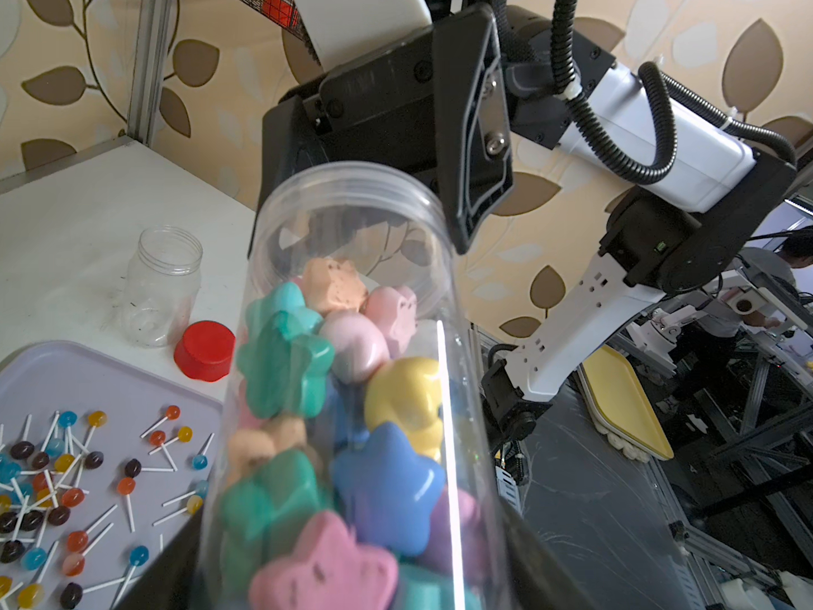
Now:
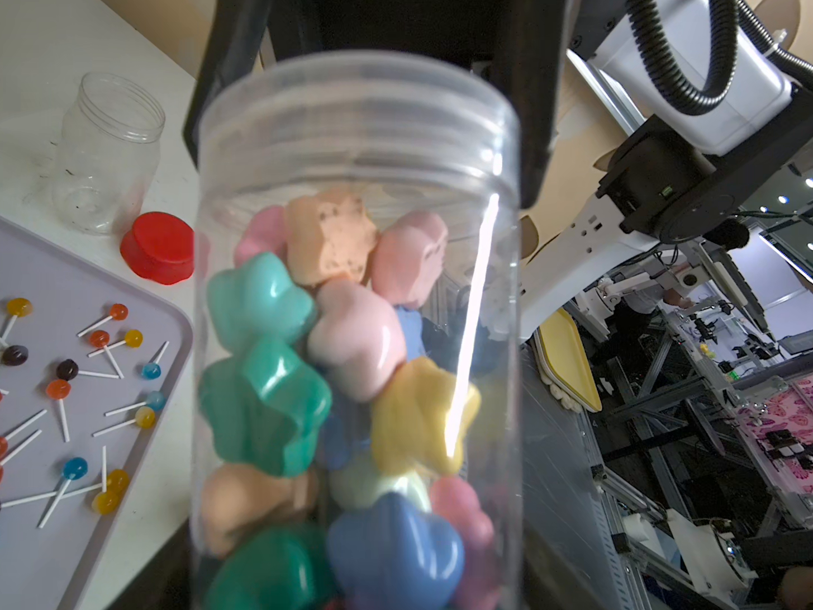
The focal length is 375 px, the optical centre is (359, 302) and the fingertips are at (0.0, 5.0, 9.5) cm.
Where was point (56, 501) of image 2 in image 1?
[124, 586]
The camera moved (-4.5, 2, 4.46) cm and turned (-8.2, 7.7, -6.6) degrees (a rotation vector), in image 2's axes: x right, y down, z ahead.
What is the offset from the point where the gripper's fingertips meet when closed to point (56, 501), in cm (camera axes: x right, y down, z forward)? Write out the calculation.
Same point in image 1: (124, 586)
Lens distortion: small
With the camera's turn undone = (124, 586) rotated by (8.2, -7.7, 6.6) degrees = (44, 502)
Disparity in x = 44 − 56 = -12 px
Pixels from centre = 44 − 359 = -315 px
Depth = (focal length × move right − pixels from centre × move ahead) ÷ disparity = (375 × (-4.5) − (-315) × 4.46) ÷ (-12) = (-1687.5 − (-1404.9)) ÷ (-12) = -282.6 ÷ (-12) = 23.6 cm
Right of the camera ≈ -19.1 cm
Down from the camera ≈ 11.8 cm
Offset = (right, down, depth) − fingertips = (-19.1, 11.8, 23.6) − (0.0, 5.0, 9.5) = (-19.1, 6.8, 14.1) cm
If I closed now, would that point be between the fingertips? no
